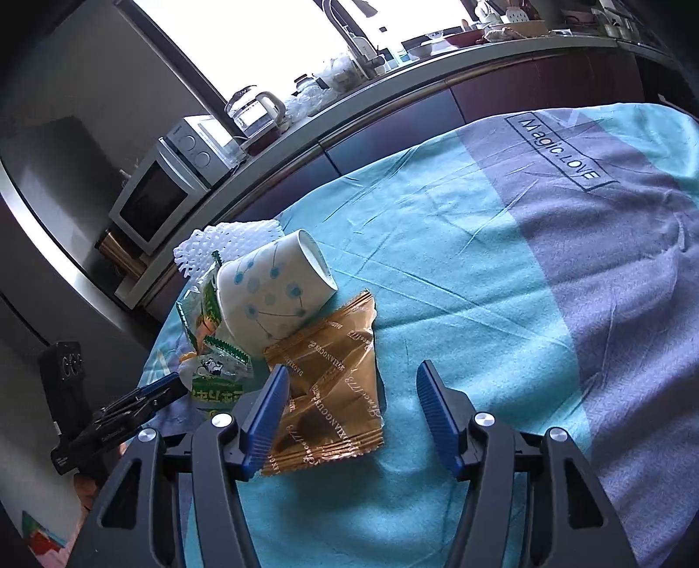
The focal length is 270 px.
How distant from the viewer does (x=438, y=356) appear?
126 mm

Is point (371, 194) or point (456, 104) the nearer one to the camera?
point (371, 194)

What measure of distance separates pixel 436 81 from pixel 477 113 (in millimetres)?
132

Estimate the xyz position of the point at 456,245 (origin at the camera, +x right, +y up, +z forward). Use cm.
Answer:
(6.9, 3.8, 16.3)

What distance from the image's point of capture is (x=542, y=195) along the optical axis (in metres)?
0.14

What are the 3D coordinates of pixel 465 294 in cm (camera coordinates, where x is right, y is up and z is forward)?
(6.3, 0.5, 13.9)

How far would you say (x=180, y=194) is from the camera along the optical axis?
0.65 metres

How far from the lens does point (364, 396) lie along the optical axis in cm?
11.3

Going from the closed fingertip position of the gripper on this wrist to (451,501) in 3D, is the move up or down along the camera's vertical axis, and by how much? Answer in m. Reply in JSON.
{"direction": "down", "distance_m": 0.042}

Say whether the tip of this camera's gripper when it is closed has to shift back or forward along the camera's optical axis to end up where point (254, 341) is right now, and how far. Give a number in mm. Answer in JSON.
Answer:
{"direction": "forward", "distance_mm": 48}

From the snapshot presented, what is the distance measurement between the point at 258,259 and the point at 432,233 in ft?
0.41

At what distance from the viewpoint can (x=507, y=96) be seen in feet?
1.47

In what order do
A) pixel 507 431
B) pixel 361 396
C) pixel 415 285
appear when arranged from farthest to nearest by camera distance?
pixel 415 285 → pixel 361 396 → pixel 507 431

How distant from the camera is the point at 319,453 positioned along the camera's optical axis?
10.4 cm

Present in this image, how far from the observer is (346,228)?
252mm

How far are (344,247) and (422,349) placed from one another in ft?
0.43

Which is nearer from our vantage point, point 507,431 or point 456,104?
point 507,431

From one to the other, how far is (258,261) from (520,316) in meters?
0.17

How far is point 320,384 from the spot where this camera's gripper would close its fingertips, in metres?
0.02

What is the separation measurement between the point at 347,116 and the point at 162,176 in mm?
573

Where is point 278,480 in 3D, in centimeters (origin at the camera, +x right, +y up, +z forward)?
(-4.2, -10.2, 12.6)

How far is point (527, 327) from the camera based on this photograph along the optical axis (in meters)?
0.11

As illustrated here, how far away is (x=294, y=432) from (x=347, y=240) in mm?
172

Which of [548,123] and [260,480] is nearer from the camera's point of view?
[260,480]

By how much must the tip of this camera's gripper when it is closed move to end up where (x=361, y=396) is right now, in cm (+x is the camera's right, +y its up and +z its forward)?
(0.3, -0.5, -1.6)

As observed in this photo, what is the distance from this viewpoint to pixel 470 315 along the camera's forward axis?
129 mm

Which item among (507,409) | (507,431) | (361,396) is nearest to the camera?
(507,431)
